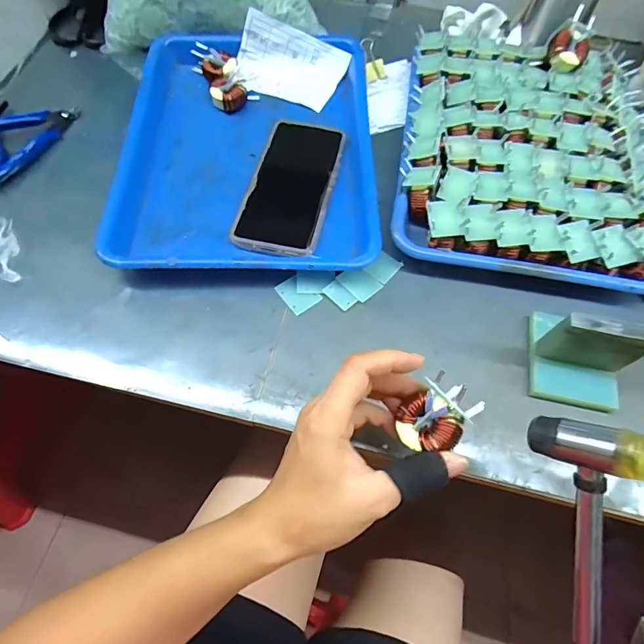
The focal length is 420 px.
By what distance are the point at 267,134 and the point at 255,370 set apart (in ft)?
0.90

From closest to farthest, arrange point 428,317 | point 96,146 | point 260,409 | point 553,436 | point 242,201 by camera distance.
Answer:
point 553,436, point 260,409, point 428,317, point 242,201, point 96,146

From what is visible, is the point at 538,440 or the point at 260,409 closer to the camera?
the point at 538,440

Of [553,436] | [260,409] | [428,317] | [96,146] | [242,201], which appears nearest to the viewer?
[553,436]

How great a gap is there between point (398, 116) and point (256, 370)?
34.7cm

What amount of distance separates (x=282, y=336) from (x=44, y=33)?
0.53m

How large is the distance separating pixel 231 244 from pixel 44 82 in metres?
0.34

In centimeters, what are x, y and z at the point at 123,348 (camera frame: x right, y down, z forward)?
(-16.6, 2.2, 35.1)

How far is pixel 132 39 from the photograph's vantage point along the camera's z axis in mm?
511

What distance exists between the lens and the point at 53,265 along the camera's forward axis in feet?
1.26

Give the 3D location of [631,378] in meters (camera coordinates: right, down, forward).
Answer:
(0.258, 0.047, 0.350)

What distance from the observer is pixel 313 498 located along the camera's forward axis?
22.9cm

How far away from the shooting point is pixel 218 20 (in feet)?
1.65

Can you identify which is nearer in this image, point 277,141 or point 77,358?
point 77,358

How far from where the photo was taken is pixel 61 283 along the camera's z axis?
377 millimetres

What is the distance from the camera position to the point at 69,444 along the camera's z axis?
1.11 metres

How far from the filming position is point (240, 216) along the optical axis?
1.326 feet

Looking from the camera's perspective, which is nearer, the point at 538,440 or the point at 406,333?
the point at 538,440

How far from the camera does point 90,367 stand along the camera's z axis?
0.34 m

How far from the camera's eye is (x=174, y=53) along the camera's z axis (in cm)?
50.8

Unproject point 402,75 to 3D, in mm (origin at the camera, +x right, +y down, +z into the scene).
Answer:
(100, -304, 518)

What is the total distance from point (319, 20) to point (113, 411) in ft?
3.39

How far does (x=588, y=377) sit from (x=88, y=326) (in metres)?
0.42
